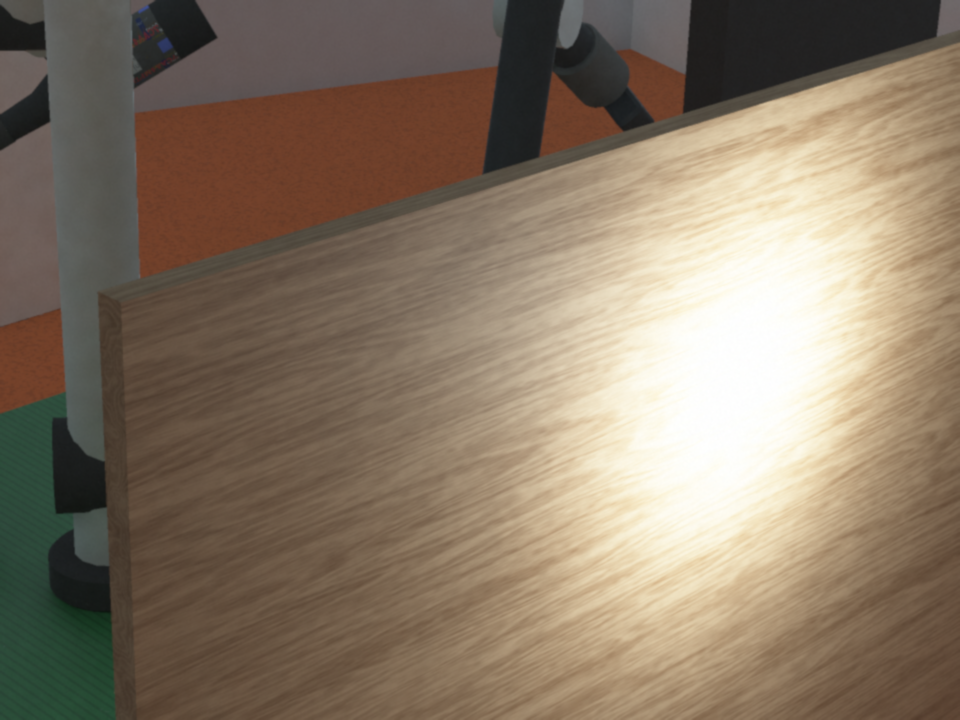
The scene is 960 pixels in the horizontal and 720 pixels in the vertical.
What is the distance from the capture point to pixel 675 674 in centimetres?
161.1

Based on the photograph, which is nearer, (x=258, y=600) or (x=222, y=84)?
(x=258, y=600)

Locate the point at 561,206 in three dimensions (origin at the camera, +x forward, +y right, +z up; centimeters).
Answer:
(134.5, 5.0, 9.5)

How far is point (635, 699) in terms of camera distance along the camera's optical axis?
1.582 m

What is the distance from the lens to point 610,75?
2158 millimetres

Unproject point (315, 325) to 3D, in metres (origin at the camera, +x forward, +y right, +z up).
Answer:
(1.222, -0.092, 0.019)

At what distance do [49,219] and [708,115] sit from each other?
2945 mm

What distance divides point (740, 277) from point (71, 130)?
1.722 ft

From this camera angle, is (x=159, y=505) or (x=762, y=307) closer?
(x=159, y=505)

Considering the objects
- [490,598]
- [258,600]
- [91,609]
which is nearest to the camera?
[258,600]

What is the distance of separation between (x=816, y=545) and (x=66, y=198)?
644mm

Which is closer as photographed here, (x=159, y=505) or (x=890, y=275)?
(x=159, y=505)

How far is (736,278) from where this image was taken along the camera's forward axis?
150.7cm

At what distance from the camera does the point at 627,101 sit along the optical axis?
218.0 cm

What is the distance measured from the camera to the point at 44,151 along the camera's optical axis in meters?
4.152

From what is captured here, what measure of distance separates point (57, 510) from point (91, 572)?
62 millimetres

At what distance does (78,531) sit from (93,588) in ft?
0.172

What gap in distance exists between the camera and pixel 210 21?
5.476m

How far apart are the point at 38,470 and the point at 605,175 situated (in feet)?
3.023

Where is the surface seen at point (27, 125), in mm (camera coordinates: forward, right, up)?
(2044, -425, 220)

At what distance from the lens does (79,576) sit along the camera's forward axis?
1.855m

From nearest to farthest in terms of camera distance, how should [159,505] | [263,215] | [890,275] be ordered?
[159,505], [890,275], [263,215]

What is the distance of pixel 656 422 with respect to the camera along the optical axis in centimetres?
149.2
